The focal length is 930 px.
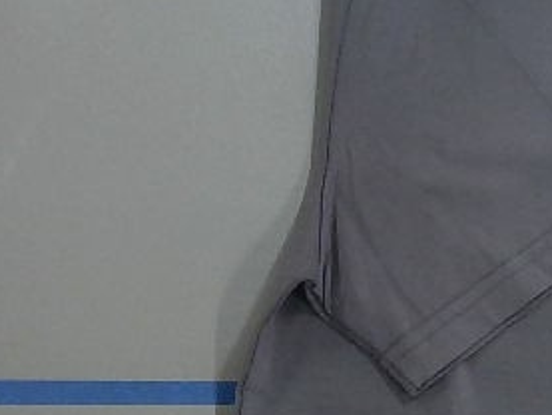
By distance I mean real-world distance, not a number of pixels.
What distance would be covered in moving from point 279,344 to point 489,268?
0.368ft

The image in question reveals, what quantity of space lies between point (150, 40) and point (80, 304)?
13.7cm

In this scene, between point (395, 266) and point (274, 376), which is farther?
point (395, 266)

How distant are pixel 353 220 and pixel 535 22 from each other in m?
0.171

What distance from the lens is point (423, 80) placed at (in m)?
0.480

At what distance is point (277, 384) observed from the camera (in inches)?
15.49

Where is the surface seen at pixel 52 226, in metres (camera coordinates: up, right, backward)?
(-0.008, -0.096, -0.402)

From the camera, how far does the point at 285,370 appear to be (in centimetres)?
39.7

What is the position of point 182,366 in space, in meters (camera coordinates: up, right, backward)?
(-0.067, -0.040, -0.389)

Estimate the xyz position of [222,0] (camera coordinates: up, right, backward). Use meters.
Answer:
(0.101, -0.026, -0.473)

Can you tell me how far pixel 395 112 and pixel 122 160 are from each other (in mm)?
139

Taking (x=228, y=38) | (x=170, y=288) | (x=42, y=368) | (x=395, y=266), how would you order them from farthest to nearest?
(x=228, y=38)
(x=395, y=266)
(x=170, y=288)
(x=42, y=368)

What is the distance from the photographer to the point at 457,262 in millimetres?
438

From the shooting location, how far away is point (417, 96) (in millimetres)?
475

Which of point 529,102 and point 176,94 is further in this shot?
point 529,102

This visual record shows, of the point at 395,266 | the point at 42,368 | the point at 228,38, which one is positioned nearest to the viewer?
the point at 42,368

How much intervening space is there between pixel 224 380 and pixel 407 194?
0.131m

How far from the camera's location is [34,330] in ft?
1.249

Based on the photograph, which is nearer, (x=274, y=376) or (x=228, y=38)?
(x=274, y=376)

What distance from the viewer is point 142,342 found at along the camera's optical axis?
389 millimetres

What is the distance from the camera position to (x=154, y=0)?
18.25 inches

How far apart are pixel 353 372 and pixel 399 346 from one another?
0.026 metres

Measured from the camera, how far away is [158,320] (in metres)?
0.395
